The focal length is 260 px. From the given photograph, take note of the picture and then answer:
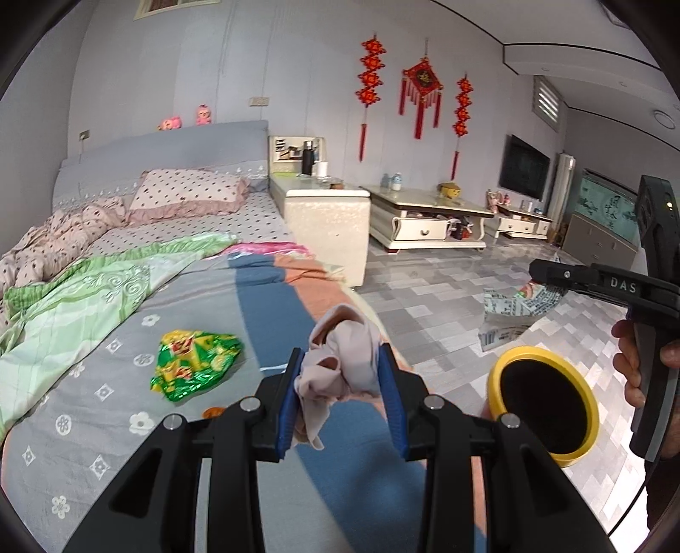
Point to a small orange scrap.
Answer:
[213, 411]

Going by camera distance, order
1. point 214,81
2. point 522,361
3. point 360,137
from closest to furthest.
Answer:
point 522,361 < point 214,81 < point 360,137

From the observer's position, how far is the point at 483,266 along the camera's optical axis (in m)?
2.205

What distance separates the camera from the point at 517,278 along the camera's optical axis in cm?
208.6

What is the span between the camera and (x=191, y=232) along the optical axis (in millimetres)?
1128

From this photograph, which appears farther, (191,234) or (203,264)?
(191,234)

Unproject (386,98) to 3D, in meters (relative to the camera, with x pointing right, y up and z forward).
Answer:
(0.460, 1.881, 2.029)

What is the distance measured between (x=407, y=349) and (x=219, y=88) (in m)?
2.389

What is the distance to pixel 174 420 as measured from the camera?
0.202 feet

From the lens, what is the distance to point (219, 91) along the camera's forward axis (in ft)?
5.040

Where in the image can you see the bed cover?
(98, 409)

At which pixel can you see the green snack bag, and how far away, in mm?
[194, 366], 365 mm

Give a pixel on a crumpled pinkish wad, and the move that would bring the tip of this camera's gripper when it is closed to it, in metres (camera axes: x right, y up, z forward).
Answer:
(340, 362), offset (0.001, 0.004, -0.020)

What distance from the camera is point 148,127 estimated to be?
143.7 cm

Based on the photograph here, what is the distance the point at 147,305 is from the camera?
0.519 m

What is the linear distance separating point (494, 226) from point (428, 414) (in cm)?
381.3

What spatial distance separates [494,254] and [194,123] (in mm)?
3278

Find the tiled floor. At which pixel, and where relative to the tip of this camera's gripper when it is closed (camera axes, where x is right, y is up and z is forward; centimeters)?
[425, 298], offset (55.0, -1.8, 149.0)

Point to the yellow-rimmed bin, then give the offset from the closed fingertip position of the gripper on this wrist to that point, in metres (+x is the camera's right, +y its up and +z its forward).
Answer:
(542, 396), offset (0.389, -0.169, 0.229)

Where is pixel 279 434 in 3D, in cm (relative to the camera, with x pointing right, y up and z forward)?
(-1.8, -4.2, 6.7)

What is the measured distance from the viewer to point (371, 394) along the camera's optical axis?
0.111 meters

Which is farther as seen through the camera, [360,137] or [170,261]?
[360,137]

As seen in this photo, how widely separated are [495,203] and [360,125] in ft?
7.408
